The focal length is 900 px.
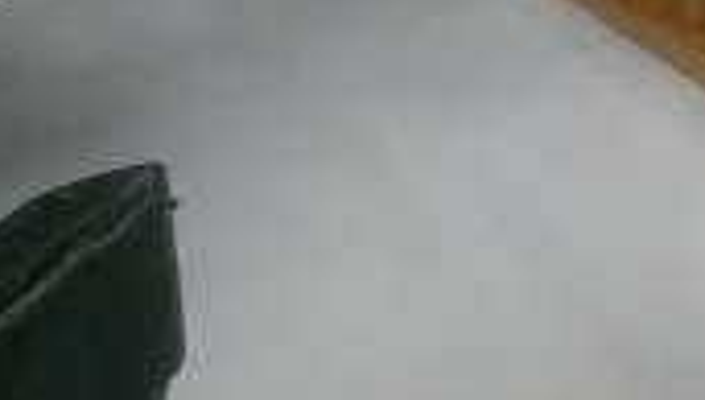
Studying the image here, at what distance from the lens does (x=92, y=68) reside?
40.7cm

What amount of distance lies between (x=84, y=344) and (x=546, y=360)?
196 millimetres

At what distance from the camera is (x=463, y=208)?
303 millimetres

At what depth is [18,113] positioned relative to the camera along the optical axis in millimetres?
394

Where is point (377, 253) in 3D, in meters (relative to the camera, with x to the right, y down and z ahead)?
(0.009, 0.017, 0.299)

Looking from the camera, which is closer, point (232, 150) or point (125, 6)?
point (232, 150)

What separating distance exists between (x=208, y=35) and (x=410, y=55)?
0.310 feet

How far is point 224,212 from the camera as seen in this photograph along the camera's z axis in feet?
1.076

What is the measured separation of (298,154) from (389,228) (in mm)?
55

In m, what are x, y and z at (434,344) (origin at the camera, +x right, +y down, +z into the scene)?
(0.025, 0.043, 0.269)

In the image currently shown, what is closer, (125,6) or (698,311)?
(698,311)

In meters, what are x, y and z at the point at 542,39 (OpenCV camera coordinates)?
(0.078, -0.066, 0.359)

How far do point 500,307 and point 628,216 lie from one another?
0.053 metres

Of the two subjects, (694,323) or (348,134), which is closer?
(694,323)

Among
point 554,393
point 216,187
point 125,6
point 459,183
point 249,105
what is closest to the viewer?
point 554,393

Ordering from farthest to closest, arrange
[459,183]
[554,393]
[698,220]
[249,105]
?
1. [249,105]
2. [459,183]
3. [698,220]
4. [554,393]

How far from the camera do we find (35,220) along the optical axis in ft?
0.271

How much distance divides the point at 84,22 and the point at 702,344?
1.026 ft

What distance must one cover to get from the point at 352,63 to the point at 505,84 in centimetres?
6.6

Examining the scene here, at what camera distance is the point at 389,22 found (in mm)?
387

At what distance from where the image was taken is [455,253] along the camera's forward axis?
0.291 meters

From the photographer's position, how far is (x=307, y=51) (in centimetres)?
38.4

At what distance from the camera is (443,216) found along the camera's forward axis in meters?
0.303
